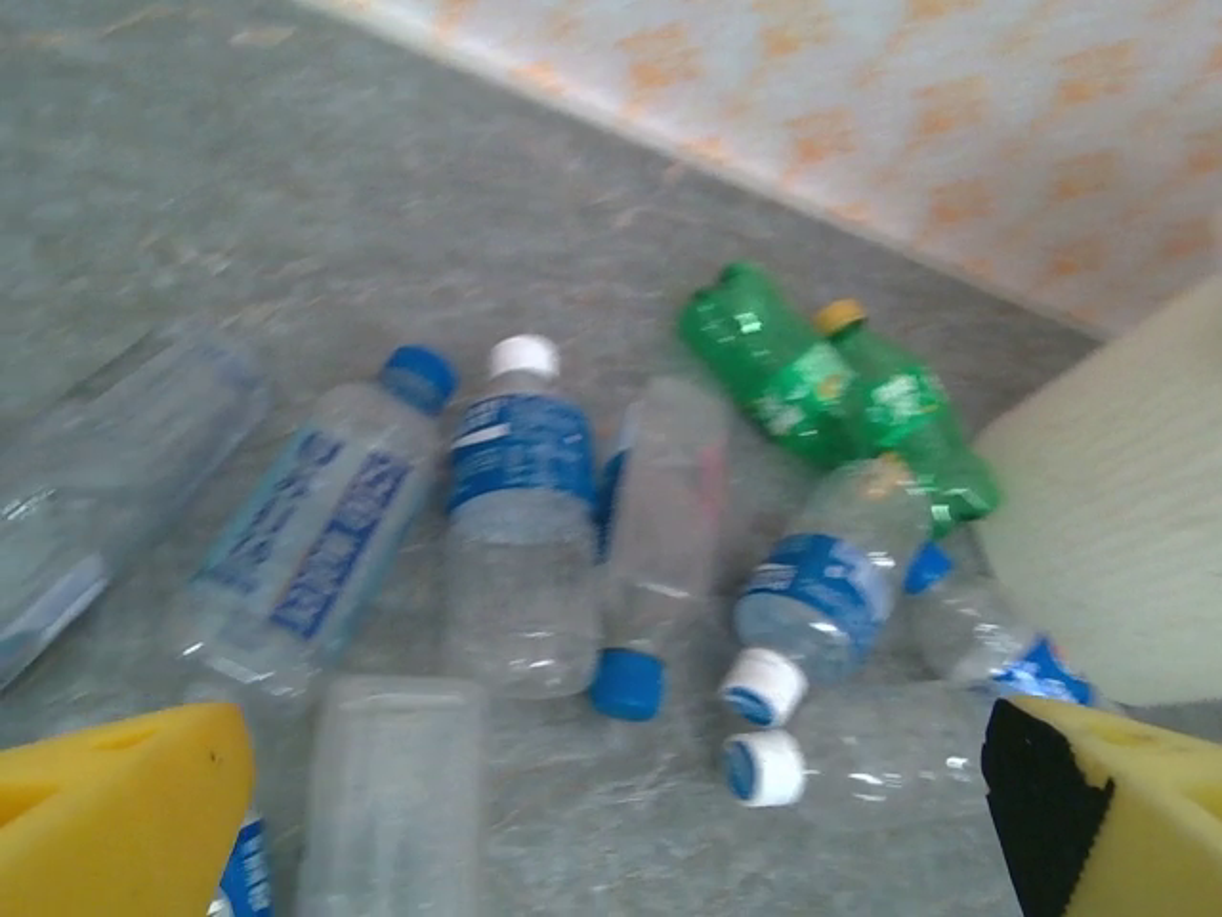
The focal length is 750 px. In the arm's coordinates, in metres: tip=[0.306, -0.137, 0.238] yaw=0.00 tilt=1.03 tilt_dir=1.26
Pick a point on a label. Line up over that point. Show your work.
Label: pixel (516, 440)
Spot straight below the gripper: (353, 818)
Error right in the image ≈ 0.041 m
Error up in the image ≈ 0.143 m
Image right, in the arm's axes = (cos(yaw), sin(yaw)) = (cos(0.00), sin(0.00)) = (1.000, 0.000)
Image up, in the arm's axes = (-sin(yaw), cos(yaw)) = (0.000, 1.000)
Move = error right · image right + error up · image up = 0.041 · (1.000, 0.000) + 0.143 · (0.000, 1.000) = (0.041, 0.143) m
New position = tip + move = (0.306, -0.137) + (0.041, 0.143) = (0.347, 0.006) m
Distance to move = √(0.041² + 0.143²) = 0.149 m
Already lined up (within 0.02 m)? 0.149 ≥ 0.02, so no
